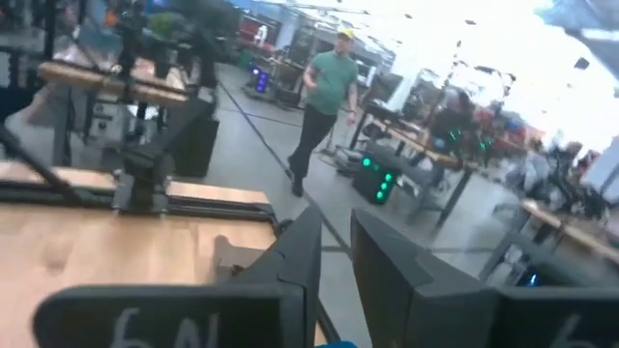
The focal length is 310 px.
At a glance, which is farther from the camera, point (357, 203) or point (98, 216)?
point (357, 203)

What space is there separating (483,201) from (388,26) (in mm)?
2904

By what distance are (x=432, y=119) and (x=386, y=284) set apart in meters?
4.26

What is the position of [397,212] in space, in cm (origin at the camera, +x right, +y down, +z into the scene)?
(109.8, 49.1, 386.8)

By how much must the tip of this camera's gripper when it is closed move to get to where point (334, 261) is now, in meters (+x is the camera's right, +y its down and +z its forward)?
(0.193, 0.693, 2.399)

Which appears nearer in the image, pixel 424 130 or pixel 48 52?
pixel 48 52

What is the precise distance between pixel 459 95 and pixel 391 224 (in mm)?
1901

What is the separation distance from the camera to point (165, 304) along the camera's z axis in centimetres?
3.4

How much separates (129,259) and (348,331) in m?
1.57

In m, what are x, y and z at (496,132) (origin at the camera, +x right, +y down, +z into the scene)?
(2.328, -0.487, 3.872)

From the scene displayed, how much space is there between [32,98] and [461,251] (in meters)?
3.94

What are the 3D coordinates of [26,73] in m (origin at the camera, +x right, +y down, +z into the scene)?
(-1.542, -0.537, 1.707)

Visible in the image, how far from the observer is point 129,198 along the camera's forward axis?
2.650 feet

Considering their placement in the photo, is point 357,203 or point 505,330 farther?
point 357,203

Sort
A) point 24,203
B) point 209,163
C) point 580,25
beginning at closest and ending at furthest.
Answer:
point 24,203 < point 209,163 < point 580,25

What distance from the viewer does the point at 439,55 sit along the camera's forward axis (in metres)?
4.48

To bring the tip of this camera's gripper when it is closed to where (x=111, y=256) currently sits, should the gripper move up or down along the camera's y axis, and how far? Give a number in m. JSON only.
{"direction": "down", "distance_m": 0.158}

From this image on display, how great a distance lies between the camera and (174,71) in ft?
7.91

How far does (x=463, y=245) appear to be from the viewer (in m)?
3.69

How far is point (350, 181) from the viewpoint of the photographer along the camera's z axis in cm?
444.4

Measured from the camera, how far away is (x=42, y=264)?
576 millimetres

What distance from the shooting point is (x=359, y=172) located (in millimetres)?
4056

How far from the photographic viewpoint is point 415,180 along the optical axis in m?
3.53

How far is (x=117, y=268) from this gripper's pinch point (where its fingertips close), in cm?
67.8

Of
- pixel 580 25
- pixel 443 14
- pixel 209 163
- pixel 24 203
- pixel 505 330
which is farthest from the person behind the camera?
pixel 443 14

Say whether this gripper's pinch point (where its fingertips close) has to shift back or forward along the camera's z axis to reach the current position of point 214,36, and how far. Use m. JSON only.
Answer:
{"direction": "forward", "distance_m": 0.582}

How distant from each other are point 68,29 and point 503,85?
180.76 inches
